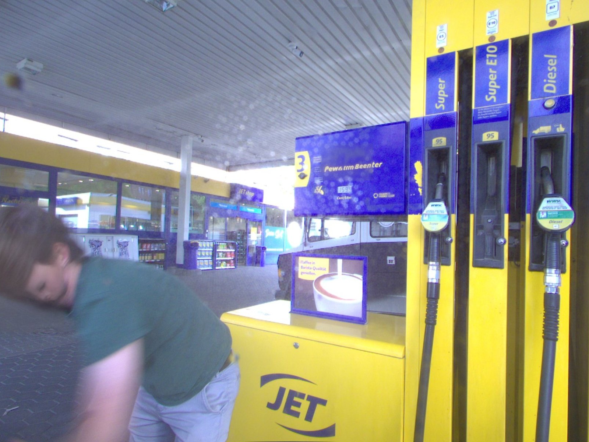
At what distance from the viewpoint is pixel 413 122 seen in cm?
120

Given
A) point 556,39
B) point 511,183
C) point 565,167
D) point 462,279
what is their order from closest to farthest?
point 556,39
point 565,167
point 511,183
point 462,279

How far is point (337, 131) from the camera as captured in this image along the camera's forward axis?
4.90 ft

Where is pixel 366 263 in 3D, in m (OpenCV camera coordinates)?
(1.16, 0.63, 5.57)

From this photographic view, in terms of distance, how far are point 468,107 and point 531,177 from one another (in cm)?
28

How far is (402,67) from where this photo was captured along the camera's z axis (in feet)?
3.88

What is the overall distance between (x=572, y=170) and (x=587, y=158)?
54mm

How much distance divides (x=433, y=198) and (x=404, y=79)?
414mm

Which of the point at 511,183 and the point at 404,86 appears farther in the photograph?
the point at 511,183

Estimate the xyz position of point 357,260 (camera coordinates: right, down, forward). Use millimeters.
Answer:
(1027, 601, 5637)

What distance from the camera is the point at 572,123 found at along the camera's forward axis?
1168 mm

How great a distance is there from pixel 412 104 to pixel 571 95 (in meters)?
0.49

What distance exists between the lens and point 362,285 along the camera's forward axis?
18.2 ft

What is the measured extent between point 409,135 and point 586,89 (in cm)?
56

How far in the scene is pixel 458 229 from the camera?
1253 millimetres

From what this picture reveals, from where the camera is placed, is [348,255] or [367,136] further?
[348,255]

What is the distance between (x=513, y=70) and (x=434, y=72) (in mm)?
310

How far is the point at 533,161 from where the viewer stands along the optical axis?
3.56 ft

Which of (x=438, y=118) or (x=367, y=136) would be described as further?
(x=367, y=136)

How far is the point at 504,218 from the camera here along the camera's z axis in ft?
3.74

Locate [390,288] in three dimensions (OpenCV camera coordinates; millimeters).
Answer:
(1458, 966, 5324)

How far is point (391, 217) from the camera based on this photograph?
1.46 meters

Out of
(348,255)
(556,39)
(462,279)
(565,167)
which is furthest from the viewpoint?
(348,255)
